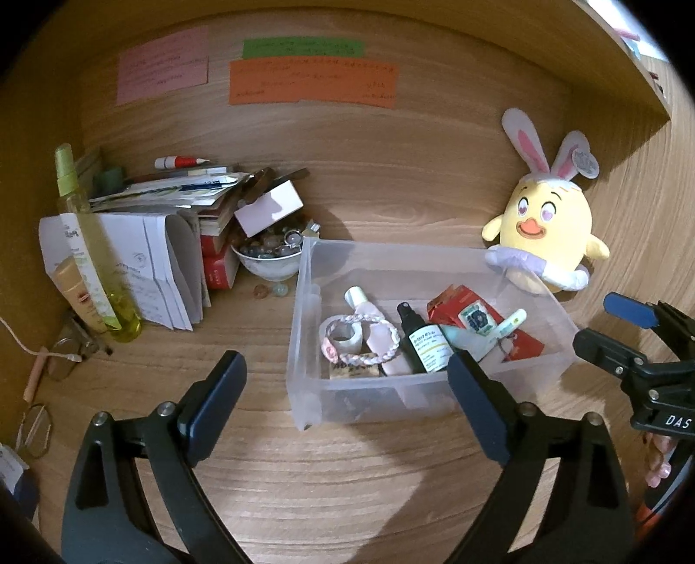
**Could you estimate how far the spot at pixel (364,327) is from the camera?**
From the viewpoint of this photo, the spot at pixel (364,327) is 24.9 centimeters away.

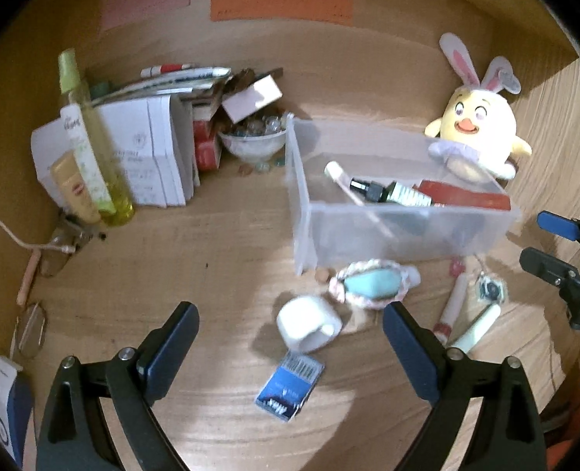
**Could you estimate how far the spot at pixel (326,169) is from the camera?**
From the viewpoint of this photo, the spot at pixel (326,169) is 28.7 centimeters away.

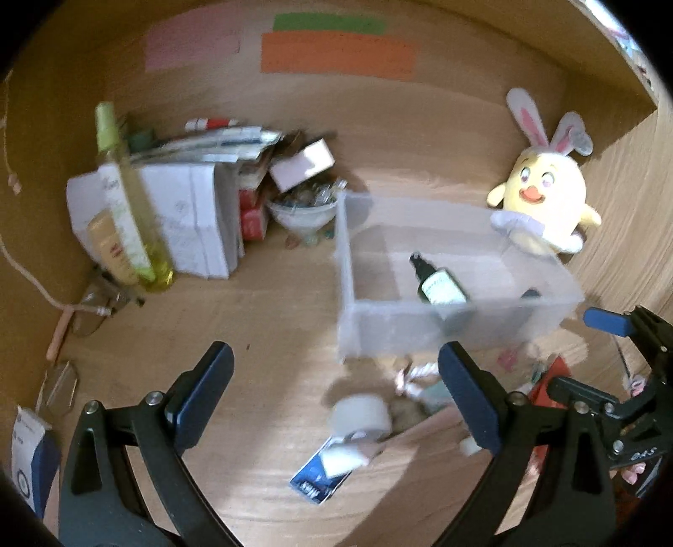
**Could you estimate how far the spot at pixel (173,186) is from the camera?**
From the viewpoint of this photo, the spot at pixel (173,186) is 19.8 centimeters away.

